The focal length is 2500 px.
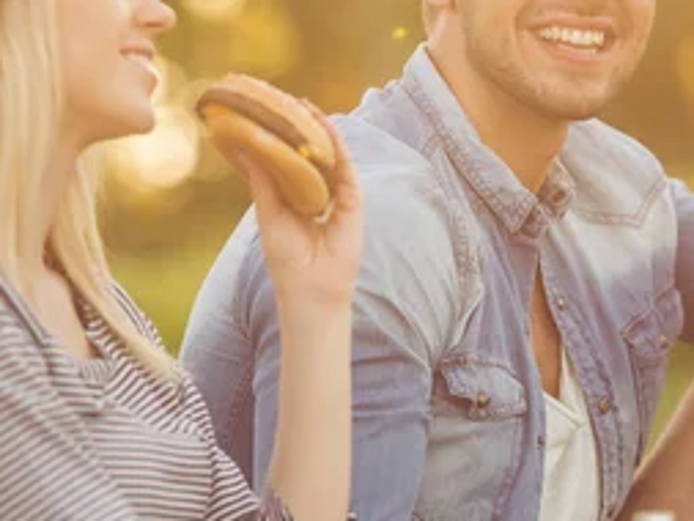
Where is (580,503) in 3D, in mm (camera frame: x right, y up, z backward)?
(451, -469, -4851)

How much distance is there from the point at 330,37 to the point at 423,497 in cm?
1331

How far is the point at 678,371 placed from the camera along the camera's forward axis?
38.1ft

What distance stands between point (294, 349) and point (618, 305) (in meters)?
1.38

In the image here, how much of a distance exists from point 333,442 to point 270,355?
60 centimetres

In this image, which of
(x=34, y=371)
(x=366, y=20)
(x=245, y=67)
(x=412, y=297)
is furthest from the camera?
(x=245, y=67)

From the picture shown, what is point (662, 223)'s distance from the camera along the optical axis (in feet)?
17.5

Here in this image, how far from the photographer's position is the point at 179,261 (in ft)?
40.8

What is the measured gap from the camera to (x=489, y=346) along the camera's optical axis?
474cm

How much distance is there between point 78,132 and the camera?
12.5 feet

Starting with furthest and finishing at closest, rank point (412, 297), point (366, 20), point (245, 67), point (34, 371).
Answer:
1. point (245, 67)
2. point (366, 20)
3. point (412, 297)
4. point (34, 371)

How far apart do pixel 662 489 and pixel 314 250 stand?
1349 mm

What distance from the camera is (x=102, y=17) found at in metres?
3.76

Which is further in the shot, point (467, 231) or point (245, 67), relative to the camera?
point (245, 67)

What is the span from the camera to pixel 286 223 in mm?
3940

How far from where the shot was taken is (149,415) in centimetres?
373

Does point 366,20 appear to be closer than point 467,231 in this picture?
No

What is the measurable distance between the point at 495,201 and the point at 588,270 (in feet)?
0.90

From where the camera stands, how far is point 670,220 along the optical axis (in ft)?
17.6

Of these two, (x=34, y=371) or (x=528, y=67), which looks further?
(x=528, y=67)

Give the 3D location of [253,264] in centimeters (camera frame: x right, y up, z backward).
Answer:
(-17, -1, -461)

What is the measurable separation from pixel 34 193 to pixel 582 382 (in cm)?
160

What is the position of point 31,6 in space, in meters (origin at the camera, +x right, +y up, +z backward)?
(-0.47, 0.38, -3.71)
